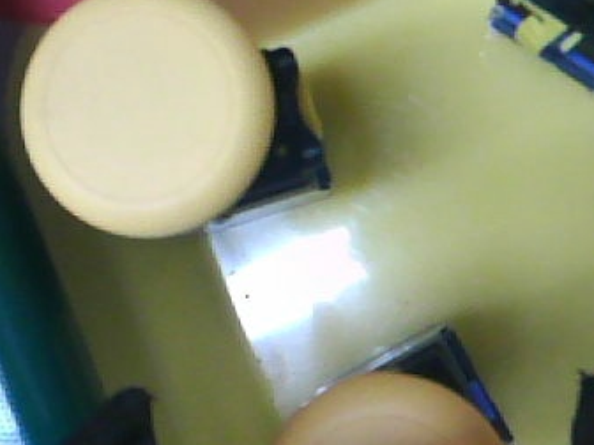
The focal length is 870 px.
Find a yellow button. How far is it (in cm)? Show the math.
Pixel: (147, 101)
Edges: (56, 21), (236, 200)
Size in pixels = sqrt((236 - 56)**2 + (200 - 21)**2) = 254 px
True size ~ 3.8 cm
Depth = focal length * true size / size in pixels = 870 * 3.8 / 254 = 13.0 cm
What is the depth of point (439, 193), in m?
0.203
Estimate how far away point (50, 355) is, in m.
0.143
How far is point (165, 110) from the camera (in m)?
0.130
